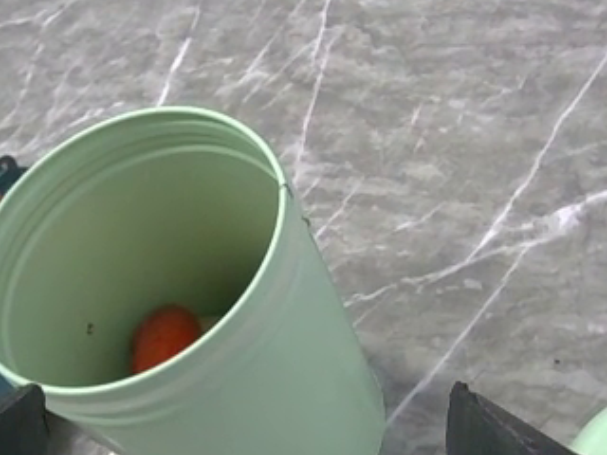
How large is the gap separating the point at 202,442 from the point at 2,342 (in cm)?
7.3

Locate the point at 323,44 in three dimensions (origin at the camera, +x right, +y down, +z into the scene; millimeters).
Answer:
(12, -114, 487)

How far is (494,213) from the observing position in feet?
1.242

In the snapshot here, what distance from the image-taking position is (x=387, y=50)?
1.530 ft

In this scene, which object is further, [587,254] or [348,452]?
[587,254]

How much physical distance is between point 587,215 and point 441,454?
136 mm

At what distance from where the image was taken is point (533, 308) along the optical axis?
13.47 inches

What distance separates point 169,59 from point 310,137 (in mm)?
139

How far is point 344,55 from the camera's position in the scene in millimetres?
475

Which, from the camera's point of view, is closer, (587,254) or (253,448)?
(253,448)

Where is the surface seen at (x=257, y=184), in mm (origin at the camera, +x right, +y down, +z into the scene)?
(-16, -14, 262)

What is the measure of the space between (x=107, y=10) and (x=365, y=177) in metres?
0.282

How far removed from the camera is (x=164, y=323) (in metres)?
0.301

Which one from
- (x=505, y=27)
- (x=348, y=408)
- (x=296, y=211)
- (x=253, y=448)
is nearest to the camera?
(x=296, y=211)

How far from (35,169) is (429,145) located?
22.9 cm

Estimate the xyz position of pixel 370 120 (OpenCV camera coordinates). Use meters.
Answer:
(0.038, -0.060, 0.438)

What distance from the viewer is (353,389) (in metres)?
0.280

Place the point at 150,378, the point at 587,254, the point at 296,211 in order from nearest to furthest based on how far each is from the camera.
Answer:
the point at 150,378
the point at 296,211
the point at 587,254

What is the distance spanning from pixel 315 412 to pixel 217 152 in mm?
96

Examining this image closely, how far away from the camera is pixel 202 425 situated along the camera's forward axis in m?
0.219

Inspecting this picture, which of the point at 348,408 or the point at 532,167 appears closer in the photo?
the point at 348,408

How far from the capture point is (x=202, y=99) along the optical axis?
1.605 ft

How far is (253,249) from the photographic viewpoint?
30.6 centimetres
